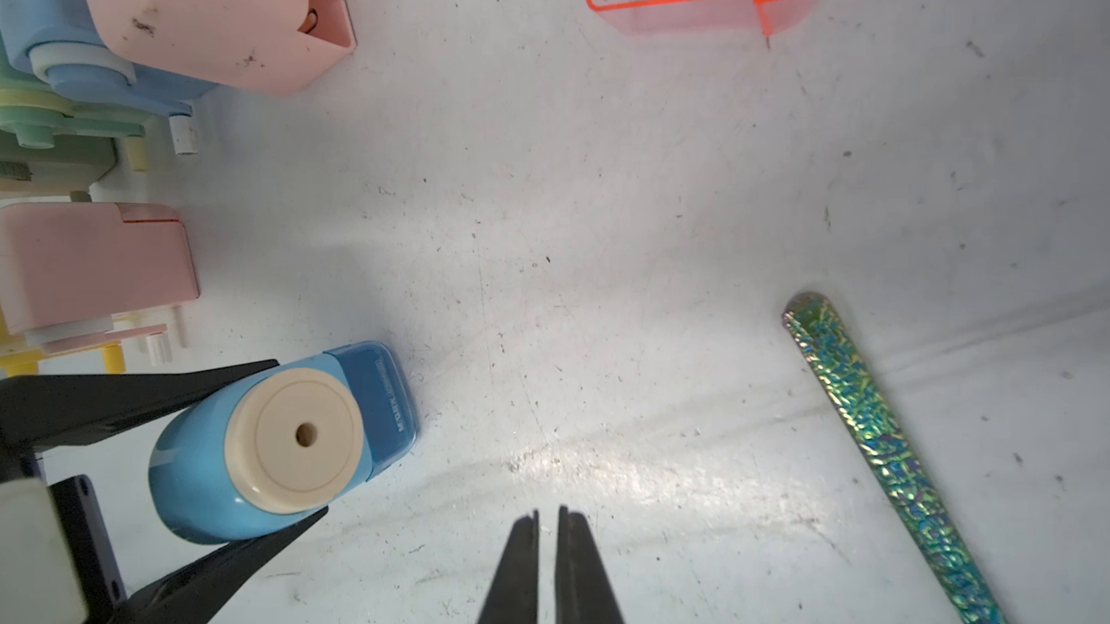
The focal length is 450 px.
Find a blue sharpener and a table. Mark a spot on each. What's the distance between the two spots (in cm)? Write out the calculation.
Blue sharpener: pixel (204, 471), depth ≈ 14.2 cm
Table: pixel (619, 232), depth ≈ 16.6 cm
Offset in the image plane ≈ 15.4 cm
Depth offset = 16.6 − 14.2 = 2.4 cm
Total distance = √(offset in the image plane² + depth offset²) = √(15.4² + 2.4²) = 15.6 cm
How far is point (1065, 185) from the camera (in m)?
0.113
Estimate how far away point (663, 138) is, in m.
0.155
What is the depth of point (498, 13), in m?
0.177
